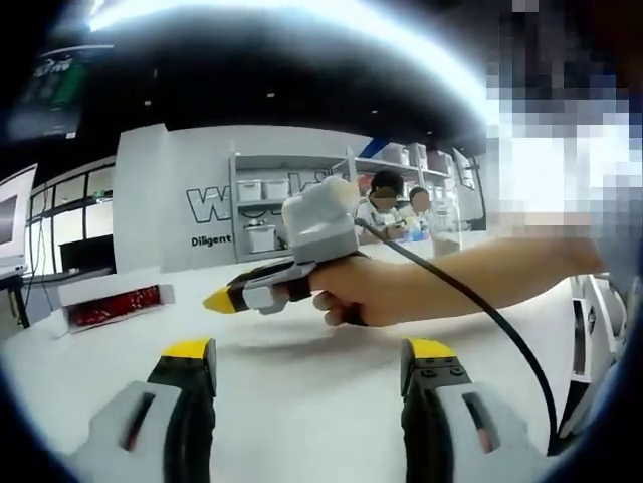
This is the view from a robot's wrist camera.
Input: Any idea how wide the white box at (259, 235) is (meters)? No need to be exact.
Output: 0.3 metres
